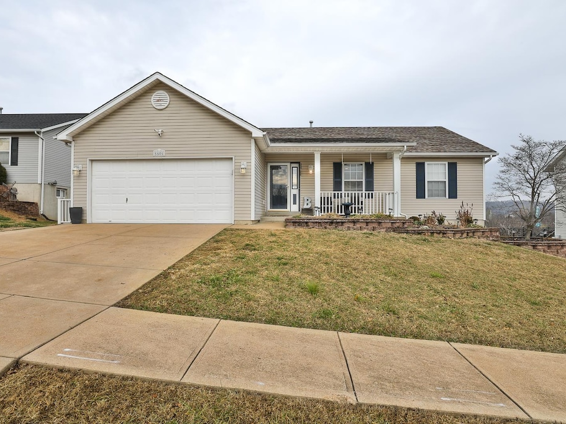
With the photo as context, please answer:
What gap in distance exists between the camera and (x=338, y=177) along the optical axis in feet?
42.6

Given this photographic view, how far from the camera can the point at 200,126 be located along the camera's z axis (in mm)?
10243

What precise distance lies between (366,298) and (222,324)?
6.67 ft

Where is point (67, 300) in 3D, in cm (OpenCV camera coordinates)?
(-263, 108, 350)

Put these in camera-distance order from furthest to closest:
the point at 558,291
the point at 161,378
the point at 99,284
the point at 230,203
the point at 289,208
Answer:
the point at 289,208 > the point at 230,203 > the point at 558,291 > the point at 99,284 > the point at 161,378

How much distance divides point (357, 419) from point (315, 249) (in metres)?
4.32

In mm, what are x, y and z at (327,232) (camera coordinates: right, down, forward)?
(1283, 586, 8199)

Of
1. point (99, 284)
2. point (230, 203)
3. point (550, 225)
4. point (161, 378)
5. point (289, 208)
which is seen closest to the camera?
point (161, 378)

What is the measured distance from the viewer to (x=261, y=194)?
1187 cm

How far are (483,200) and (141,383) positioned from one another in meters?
15.0

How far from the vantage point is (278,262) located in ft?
17.4

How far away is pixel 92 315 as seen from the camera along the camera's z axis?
3131 millimetres

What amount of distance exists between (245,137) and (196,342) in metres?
8.37

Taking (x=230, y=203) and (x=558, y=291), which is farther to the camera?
(x=230, y=203)

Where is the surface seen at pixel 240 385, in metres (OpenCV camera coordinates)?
(-0.31, 1.29, 2.14)

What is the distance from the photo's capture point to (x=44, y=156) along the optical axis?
16.2 metres

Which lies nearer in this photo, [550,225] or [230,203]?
[230,203]

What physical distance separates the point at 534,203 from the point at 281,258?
14.9 meters

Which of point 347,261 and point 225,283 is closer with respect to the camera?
point 225,283

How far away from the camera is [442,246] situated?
7.48m

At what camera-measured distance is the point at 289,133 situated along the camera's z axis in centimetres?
1535

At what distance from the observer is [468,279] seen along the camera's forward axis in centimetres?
515

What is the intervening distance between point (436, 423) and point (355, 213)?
32.3 feet
